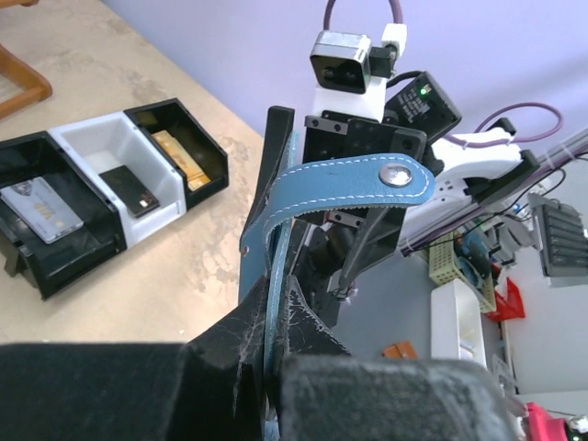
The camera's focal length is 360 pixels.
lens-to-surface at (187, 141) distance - 677 millimeters.
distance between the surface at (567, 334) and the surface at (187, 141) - 3088 millimeters.
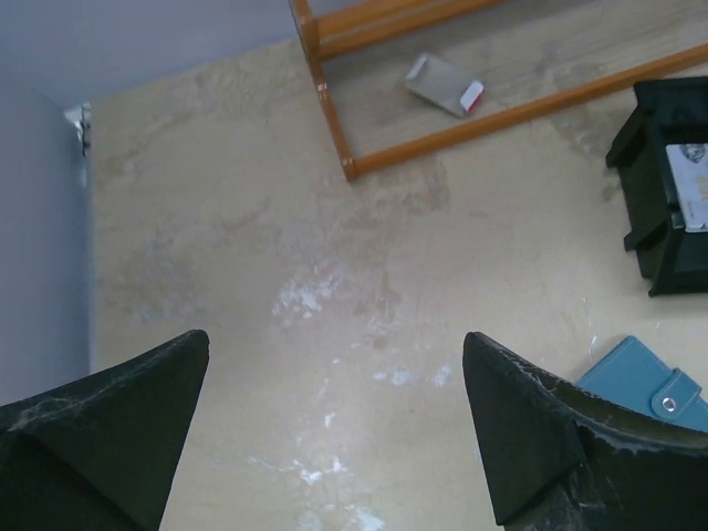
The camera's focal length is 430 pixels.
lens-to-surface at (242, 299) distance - 431 millimeters.
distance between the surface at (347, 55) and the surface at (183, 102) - 212 millimeters.
